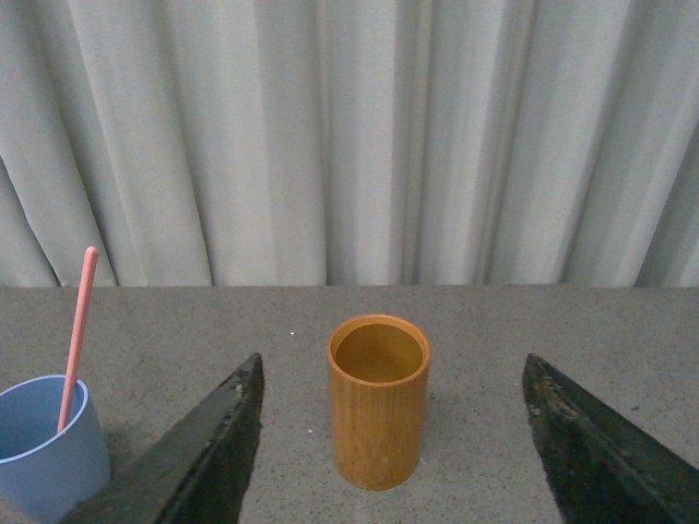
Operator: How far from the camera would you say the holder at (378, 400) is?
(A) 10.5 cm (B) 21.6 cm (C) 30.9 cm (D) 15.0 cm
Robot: C
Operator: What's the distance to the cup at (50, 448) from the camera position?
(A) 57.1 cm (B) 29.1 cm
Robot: B
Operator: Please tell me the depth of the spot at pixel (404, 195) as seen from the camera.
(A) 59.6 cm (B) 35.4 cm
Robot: A
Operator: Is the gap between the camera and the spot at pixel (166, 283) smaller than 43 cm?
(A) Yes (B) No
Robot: B
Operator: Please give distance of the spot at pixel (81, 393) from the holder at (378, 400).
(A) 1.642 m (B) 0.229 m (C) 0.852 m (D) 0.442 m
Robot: B
